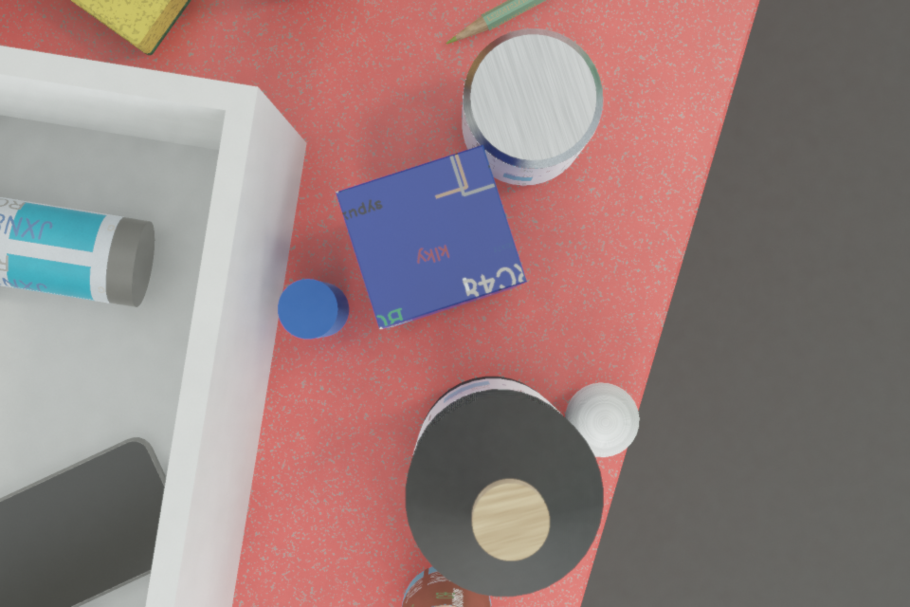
Estimate the distance between the camera and the bottle at (501, 489).

About 58.0 centimetres.

Measure how far the ball at (604, 417) and the surface at (499, 4) are from each other.

Just about 25.5 centimetres.

Using depth, how far is the cylinder at (313, 309) from the surface at (289, 326)?

~1.6 centimetres

